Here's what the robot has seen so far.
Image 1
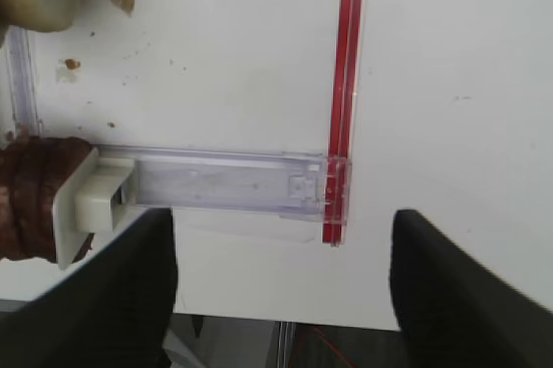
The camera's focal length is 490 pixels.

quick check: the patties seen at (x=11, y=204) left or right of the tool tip left
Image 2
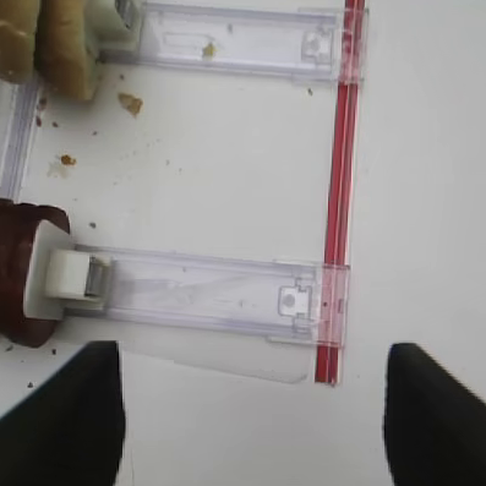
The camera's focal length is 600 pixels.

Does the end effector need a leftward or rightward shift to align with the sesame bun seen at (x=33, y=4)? left
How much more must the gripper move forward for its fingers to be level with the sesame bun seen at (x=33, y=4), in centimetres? about 13.9 cm
